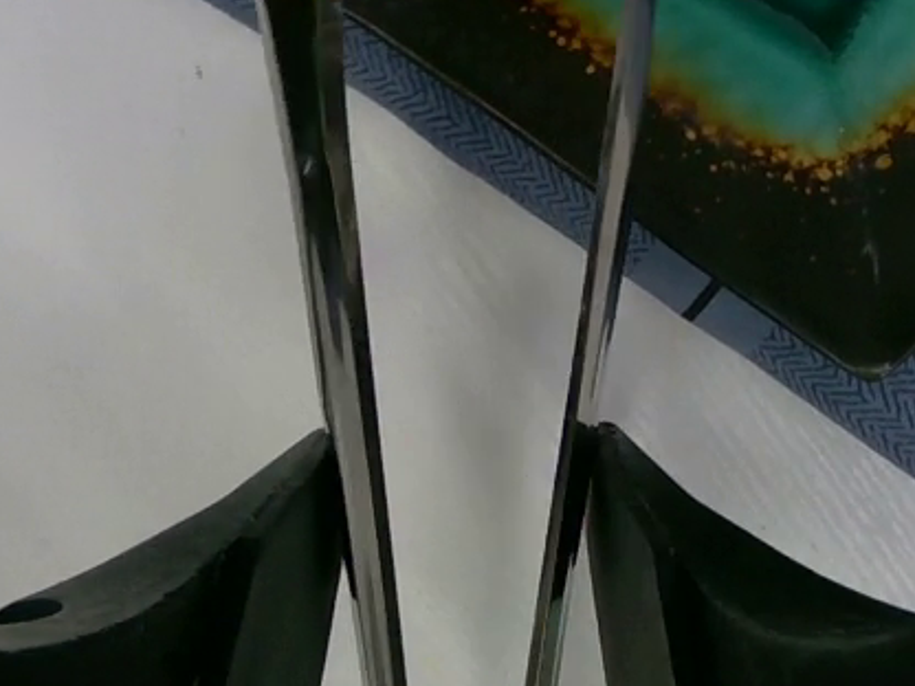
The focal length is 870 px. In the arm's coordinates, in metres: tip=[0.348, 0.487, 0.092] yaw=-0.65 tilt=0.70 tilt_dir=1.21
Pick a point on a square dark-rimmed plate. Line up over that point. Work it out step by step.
Square dark-rimmed plate: pixel (905, 42)
Spot straight below the gripper: (530, 360)
Gap right in the image ≈ 0.072 m
Gap up in the image ≈ 0.066 m
Image right, in the arm's axes = (cos(yaw), sin(yaw)) = (cos(-0.65), sin(-0.65)) = (0.796, -0.605)
Image up, in the arm's axes = (-sin(yaw), cos(yaw)) = (0.605, 0.796)
Move = gap right × image right + gap up × image up = 0.072 × (0.796, -0.605) + 0.066 × (0.605, 0.796) = (0.097, 0.009) m
Target = tip + move = (0.348, 0.487) + (0.097, 0.009) = (0.445, 0.496) m
Distance to move = √(0.097² + 0.009²) = 0.097 m
Lined up already (within 0.02 m)? 0.097 ≥ 0.02, so no
